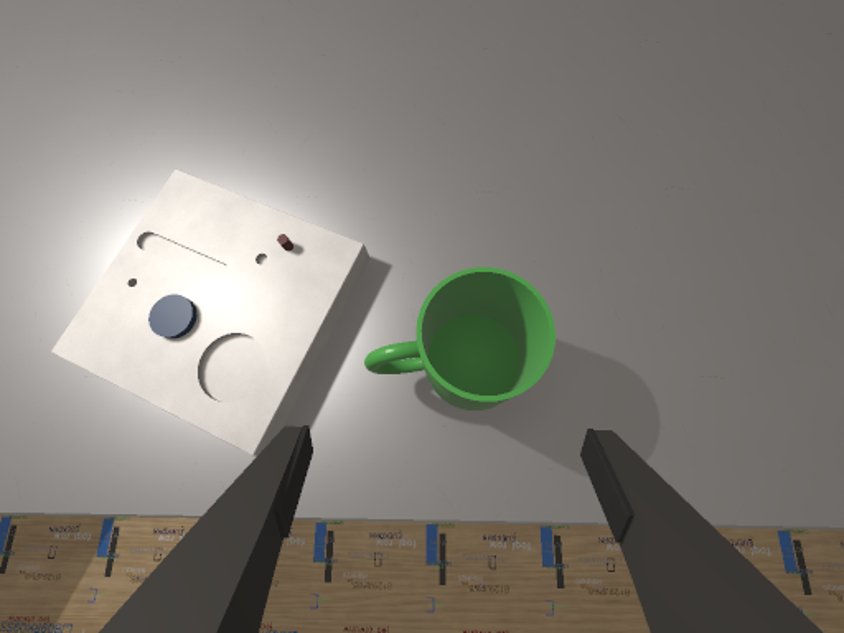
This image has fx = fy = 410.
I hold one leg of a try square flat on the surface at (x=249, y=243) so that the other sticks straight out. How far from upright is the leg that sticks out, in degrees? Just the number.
0
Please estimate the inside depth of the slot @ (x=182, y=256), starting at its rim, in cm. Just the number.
0.5
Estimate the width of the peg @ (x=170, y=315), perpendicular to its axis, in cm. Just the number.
3.3
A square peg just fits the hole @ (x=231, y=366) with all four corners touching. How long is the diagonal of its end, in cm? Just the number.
5.1
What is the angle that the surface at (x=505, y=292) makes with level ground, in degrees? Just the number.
90
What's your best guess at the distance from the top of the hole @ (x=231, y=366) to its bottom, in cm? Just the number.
0.5
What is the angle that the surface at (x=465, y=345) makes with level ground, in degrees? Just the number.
0
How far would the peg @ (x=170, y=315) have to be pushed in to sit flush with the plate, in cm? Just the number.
0.6
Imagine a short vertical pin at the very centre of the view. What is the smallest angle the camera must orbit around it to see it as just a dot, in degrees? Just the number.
16
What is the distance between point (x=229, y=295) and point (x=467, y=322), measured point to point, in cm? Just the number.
18.3
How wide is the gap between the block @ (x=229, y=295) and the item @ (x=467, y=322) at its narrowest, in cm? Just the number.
5.1
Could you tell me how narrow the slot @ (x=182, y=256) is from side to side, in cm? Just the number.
1.6
